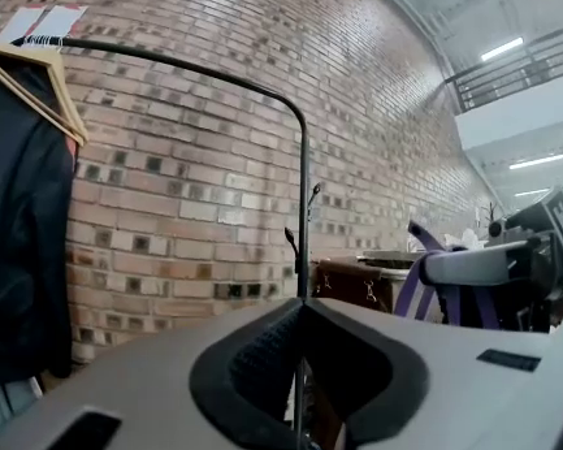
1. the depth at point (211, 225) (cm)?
Seen from the camera, point (211, 225) lies at a depth of 63.7 centimeters.
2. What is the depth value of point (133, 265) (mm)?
Along the camera's viewing axis, point (133, 265) is 527 millimeters out.
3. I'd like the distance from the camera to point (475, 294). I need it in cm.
Seen from the camera, point (475, 294) lies at a depth of 13.1 centimeters.
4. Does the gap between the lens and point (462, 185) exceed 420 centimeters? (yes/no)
No.
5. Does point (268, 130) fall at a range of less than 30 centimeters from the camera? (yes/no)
No.
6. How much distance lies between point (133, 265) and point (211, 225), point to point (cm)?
The straight-line distance between point (133, 265) and point (211, 225) is 27.0 centimeters.
